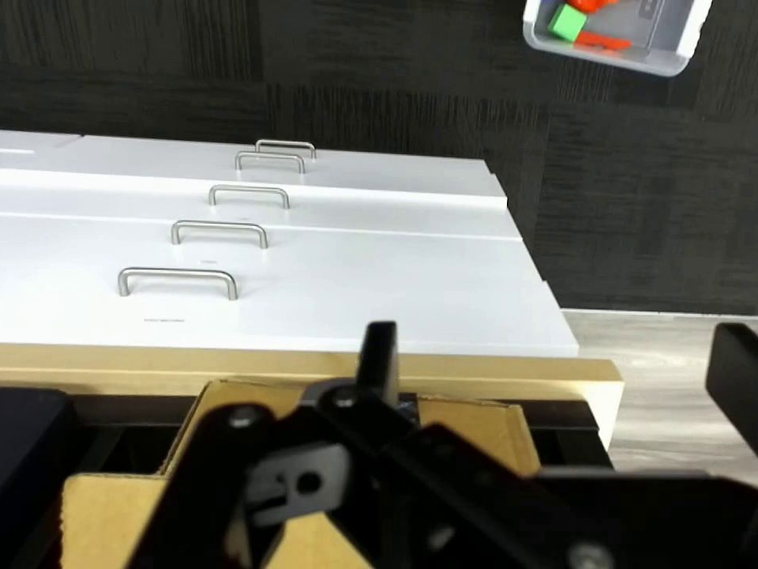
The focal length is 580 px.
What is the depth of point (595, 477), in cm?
9.7
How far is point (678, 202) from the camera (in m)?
1.415
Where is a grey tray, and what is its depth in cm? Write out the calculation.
Pixel: (626, 35)
Edges: (524, 38), (698, 38)
Span in the image = 698 - 524 = 174 px
Real span ≈ 34.1 cm
Depth = focal length × real span / span in the image = 580 × 34.1 / 174 = 113.7 cm
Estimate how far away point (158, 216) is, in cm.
77.7
